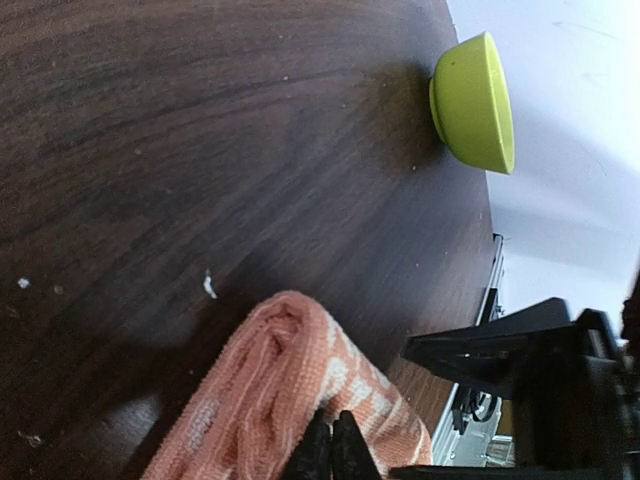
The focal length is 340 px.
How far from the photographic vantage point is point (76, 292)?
5.9 centimetres

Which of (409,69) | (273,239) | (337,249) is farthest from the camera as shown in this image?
(409,69)

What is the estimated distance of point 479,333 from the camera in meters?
0.135

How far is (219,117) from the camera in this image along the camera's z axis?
8.8 cm

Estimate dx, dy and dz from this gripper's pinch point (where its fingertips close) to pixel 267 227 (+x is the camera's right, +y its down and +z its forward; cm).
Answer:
(-2.0, -6.0, 1.2)

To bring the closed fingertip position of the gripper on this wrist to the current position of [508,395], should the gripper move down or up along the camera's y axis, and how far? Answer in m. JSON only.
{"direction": "down", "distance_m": 0.029}

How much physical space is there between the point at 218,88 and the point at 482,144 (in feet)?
0.586

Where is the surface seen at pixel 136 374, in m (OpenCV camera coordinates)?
(-0.047, 0.031, 0.070)

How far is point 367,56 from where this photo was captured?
0.154 meters

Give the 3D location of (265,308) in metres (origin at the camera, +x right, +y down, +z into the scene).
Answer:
(-0.018, 0.017, 0.094)

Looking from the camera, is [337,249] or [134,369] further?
[337,249]

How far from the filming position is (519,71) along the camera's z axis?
349 mm

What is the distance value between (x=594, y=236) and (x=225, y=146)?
0.551 m

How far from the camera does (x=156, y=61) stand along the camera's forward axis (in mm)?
70

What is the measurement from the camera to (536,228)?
461 mm

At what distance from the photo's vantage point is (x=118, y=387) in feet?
0.214

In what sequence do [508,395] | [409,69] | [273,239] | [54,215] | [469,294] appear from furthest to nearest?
[469,294] > [409,69] > [508,395] > [273,239] > [54,215]

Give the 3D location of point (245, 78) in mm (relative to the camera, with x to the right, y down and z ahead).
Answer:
(-26, -54, 95)

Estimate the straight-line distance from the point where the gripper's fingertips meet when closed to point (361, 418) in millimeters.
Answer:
10

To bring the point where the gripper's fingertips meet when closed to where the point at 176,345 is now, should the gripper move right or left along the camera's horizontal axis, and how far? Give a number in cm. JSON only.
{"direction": "left", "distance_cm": 4.1}

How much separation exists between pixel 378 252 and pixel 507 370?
92mm

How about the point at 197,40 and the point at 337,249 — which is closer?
the point at 197,40

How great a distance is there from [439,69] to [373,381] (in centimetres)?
20.9

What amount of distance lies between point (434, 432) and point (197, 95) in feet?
0.994

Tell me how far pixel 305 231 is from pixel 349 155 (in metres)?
0.044

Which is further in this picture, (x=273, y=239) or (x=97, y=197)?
(x=273, y=239)

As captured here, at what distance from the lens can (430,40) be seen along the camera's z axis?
240mm
